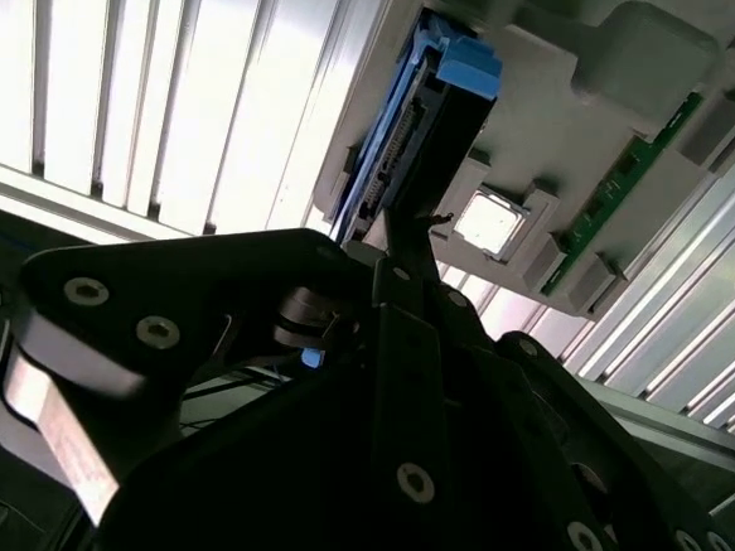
- is the spot at (235, 435) further away than 50 millimeters from cam
Write 1 for yes and 0 for no.
- 1
- When you look at this photo, can you tell me which of the two, the spot at (109, 310) or the spot at (576, 76), is positioned farther away from the camera that took it?
- The spot at (576, 76).
- If I'm looking through this camera, how far away is the spot at (571, 346) (millimetres)?
- 378 millimeters.
- Is the distance from the camera to the spot at (226, 221) greater than the distance to the spot at (532, 414)? Write 1 for yes and 0 for no.
- 1
- Can you tell how far the spot at (315, 385) is from the camera (millimetres)?
- 84 millimeters.
- Please estimate how far the spot at (571, 346) lies from the spot at (315, 385). (in millimetres)
- 338 millimeters.
- What's the 3D distance the spot at (532, 414) to the spot at (235, 435) (millimetres)?
- 51 millimeters.
